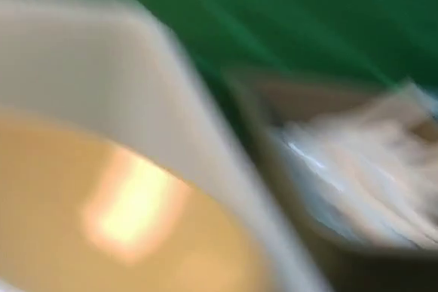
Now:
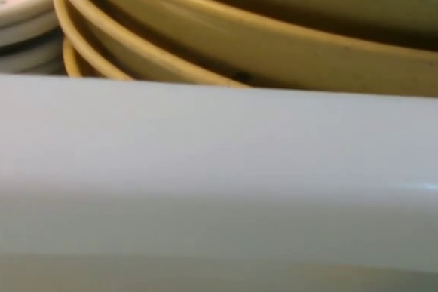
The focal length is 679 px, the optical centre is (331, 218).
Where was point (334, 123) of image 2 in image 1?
out of view
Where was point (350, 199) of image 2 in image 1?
out of view
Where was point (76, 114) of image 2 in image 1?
out of view
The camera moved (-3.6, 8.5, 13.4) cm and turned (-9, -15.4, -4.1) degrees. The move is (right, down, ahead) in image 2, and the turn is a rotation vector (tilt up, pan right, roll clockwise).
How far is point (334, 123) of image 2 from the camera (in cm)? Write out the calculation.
Match in image 1: out of view, so can't triangulate
Depth by eye ~ 13.9 cm
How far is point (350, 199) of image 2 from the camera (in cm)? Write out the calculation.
Match in image 1: out of view, so can't triangulate
Depth by eye ~ 13.3 cm
